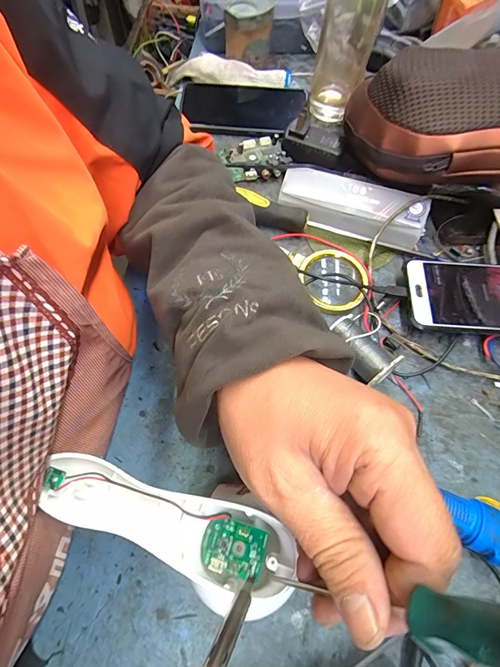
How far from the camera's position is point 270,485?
148 mm

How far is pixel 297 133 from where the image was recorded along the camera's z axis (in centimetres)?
42.3

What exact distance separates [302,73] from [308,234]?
28.7 cm

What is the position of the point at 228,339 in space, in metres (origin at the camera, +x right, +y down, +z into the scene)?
(-0.010, 0.003, 0.173)

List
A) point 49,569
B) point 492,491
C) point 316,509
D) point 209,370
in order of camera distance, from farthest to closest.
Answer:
1. point 492,491
2. point 49,569
3. point 209,370
4. point 316,509

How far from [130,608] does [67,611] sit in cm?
4.2

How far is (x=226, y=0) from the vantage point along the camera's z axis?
46.2cm

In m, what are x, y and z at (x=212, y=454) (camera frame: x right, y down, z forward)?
(-0.030, 0.098, 0.296)

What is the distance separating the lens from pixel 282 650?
0.811 feet

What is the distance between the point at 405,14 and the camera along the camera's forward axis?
0.48 meters

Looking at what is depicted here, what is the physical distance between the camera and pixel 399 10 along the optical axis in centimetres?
48.5

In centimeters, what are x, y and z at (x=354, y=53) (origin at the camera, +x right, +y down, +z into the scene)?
(13.4, -36.0, 47.1)

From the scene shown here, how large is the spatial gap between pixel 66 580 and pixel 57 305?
201 millimetres

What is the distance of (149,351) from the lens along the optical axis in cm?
33.2

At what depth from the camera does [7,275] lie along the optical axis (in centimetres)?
15.8

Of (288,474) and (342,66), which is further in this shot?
(342,66)

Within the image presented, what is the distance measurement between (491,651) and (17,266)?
21.0 centimetres

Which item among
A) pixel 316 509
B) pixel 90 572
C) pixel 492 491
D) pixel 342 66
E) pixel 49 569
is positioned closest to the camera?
pixel 316 509

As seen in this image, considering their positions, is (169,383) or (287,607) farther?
(169,383)

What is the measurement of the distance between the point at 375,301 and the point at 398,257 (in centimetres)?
7.0

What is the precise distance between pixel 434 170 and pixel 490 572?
336 millimetres

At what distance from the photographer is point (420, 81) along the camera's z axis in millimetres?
315

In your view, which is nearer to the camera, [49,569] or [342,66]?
[49,569]
